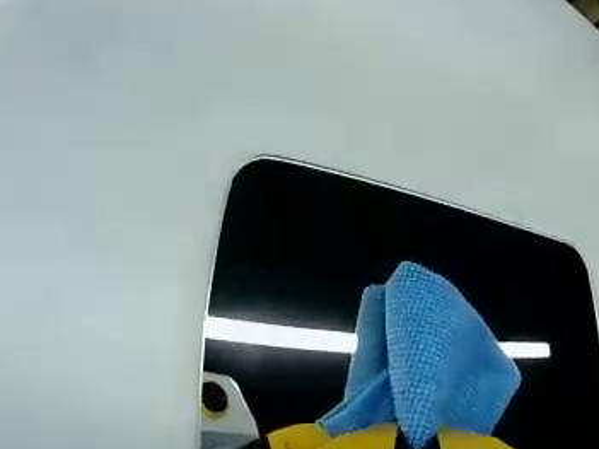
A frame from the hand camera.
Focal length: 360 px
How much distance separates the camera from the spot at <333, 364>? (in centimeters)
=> Its depth is about 12.8 cm.
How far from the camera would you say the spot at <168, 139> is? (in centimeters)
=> The depth is 15.8 cm.
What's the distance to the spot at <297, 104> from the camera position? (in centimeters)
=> Estimated at 18.6 cm.
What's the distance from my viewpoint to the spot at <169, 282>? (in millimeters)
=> The camera is 131 mm from the spot at <169, 282>.
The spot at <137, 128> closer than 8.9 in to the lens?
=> yes
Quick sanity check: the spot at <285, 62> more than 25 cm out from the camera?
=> no
